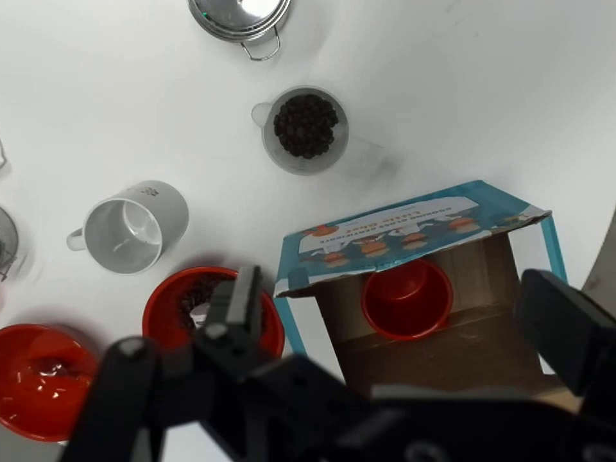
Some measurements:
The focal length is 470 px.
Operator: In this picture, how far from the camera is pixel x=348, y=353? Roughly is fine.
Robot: Approximately 57 centimeters.
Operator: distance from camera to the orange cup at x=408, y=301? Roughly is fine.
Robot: Its depth is about 57 centimeters.
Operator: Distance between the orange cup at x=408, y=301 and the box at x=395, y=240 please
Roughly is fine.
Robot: Estimated: 15 centimeters.
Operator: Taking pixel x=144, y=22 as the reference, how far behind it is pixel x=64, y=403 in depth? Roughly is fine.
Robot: That's about 12 centimeters.
